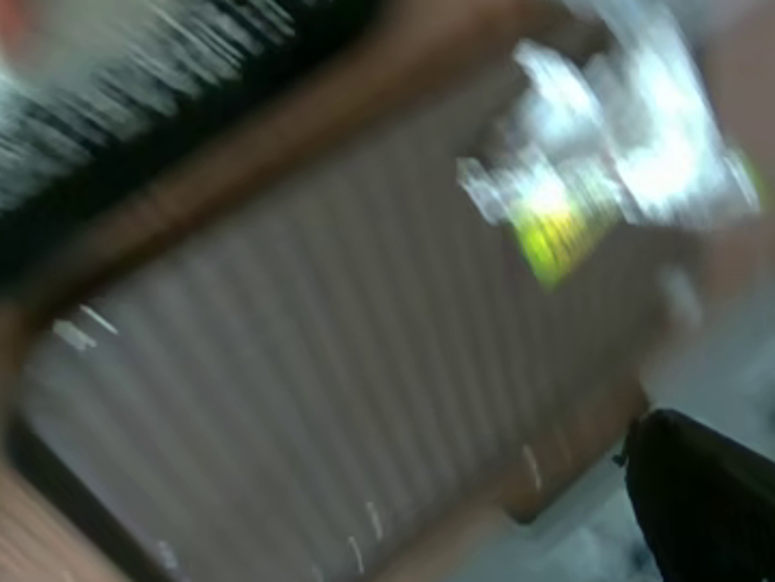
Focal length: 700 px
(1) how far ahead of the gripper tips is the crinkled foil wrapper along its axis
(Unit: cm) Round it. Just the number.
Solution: 30
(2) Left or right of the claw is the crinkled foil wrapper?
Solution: right
